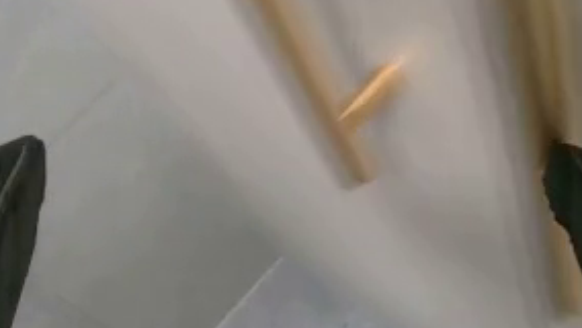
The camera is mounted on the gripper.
**Would the surface at (x=87, y=283) be more than 50 cm from the camera in this shot? Yes or no?**
yes

**Would the surface at (x=107, y=64) be more than 100 cm from the camera in this shot? Yes or no?**
no

**Would the surface at (x=162, y=288) be more than 100 cm from the camera in this shot? Yes or no?**
no

**Would the surface at (x=74, y=210) be more than 39 cm from the camera in this shot? Yes or no?**
yes

